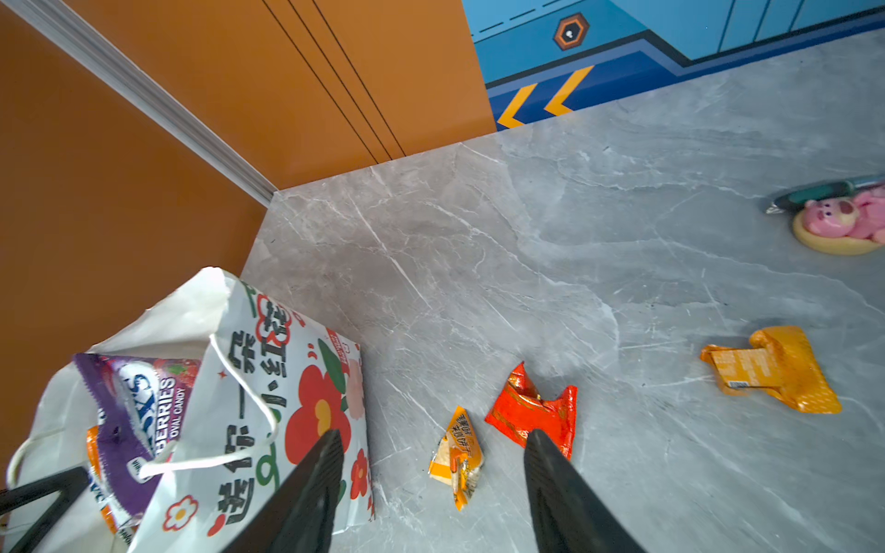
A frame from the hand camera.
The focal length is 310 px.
With the camera looking straight north, which compass direction, east or west, leads from the purple packet @ (139, 388) toward the small red packet @ (521, 413)? -> East
If a wipe transition reveals the image starting from the right edge, is the gripper revealed before or after the purple packet @ (139, 388)? -> Before
Suppose a check flags an error unless the small red packet @ (521, 413) sits left of the gripper from the camera's view. Would the check pass? -> No
